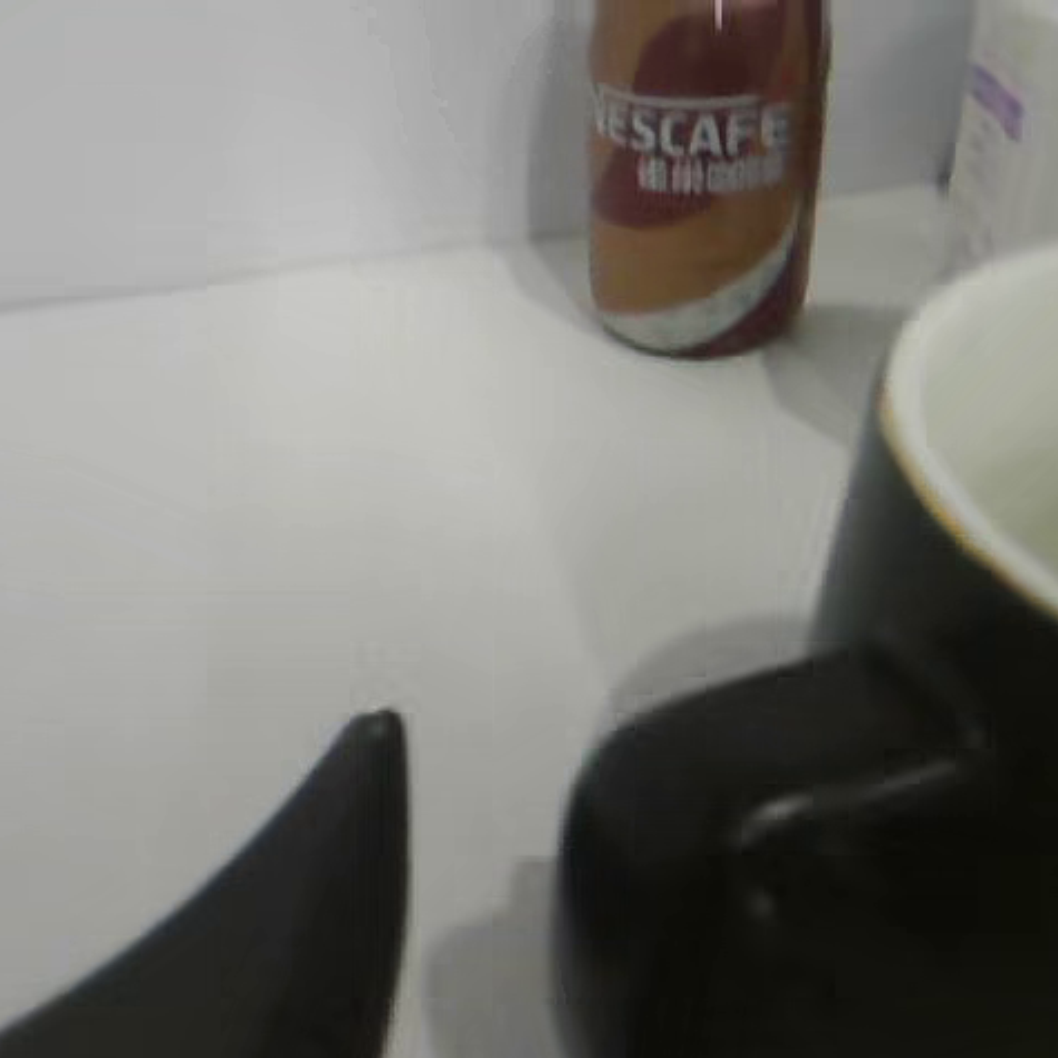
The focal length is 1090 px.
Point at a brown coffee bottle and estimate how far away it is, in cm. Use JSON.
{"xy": [707, 87], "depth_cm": 24.1}
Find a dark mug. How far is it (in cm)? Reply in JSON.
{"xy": [909, 847], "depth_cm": 8.6}
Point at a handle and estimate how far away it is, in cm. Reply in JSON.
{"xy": [722, 880], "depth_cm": 8.3}
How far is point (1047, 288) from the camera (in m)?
0.125
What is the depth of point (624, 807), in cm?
9.1
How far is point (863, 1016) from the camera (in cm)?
6.6
